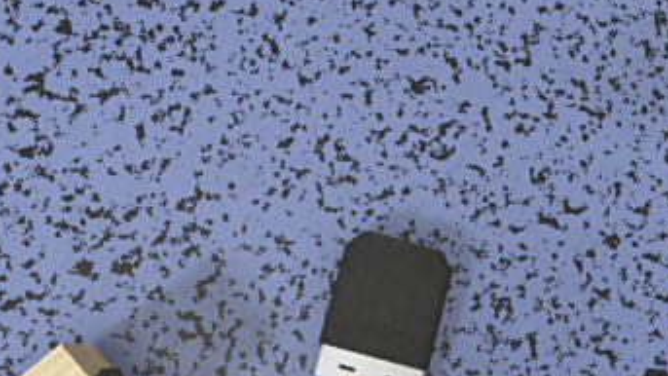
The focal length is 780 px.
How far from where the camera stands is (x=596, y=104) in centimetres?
27.3

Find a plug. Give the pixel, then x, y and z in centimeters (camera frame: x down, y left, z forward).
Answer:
(384, 314), at (4.0, -1.6, 24.4)

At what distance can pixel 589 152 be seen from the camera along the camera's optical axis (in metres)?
0.27

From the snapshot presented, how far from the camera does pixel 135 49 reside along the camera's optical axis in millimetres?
268

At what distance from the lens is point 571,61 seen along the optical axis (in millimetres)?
276

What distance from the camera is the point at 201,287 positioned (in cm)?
25.3

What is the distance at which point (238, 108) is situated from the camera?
26.6cm

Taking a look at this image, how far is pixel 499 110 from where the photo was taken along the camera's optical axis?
0.27m

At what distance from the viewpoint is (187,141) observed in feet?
0.86
